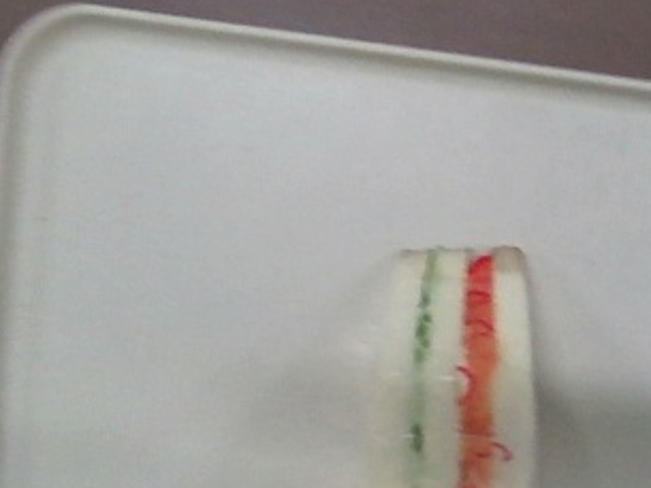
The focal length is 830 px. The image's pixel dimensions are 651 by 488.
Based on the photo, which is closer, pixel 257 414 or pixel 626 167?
pixel 626 167

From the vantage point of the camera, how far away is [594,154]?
296 millimetres

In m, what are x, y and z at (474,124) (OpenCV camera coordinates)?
(0.055, -0.044, 0.302)

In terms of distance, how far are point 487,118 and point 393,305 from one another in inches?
3.10

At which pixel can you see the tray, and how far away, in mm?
(169,248), 322 mm

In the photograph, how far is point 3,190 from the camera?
1.083 feet

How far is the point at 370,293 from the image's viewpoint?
31.1 centimetres

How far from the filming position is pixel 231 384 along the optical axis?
32.1 cm

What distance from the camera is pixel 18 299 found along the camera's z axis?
33.2 cm

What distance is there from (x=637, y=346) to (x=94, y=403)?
20.8 centimetres

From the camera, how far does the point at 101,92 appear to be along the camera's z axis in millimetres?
323

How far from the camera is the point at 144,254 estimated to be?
324 millimetres

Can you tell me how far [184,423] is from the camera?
1.065 ft

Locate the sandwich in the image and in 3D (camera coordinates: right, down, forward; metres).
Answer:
[449, 461], at (0.040, 0.070, 0.259)

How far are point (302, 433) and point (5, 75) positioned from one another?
0.172 m

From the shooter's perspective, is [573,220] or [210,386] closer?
[573,220]

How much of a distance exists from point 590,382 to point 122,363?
0.178 metres

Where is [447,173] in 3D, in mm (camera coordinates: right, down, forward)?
(45, -26, 305)

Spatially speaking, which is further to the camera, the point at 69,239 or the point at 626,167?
the point at 69,239
